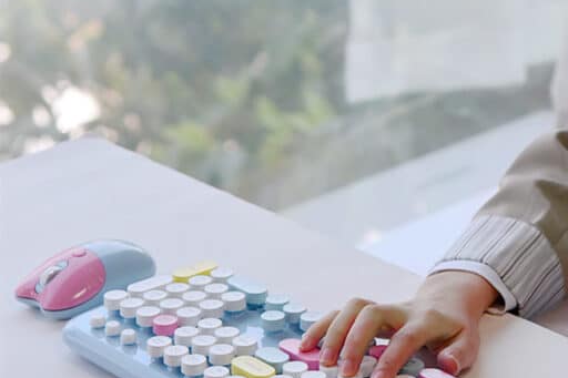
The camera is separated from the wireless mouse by 4.3 feet.
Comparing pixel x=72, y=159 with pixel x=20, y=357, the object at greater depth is pixel x=72, y=159.
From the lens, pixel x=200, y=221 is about 4.8 feet away.
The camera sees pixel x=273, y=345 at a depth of 4.0 feet.
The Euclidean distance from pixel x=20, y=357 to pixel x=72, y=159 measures 1.1 feet.
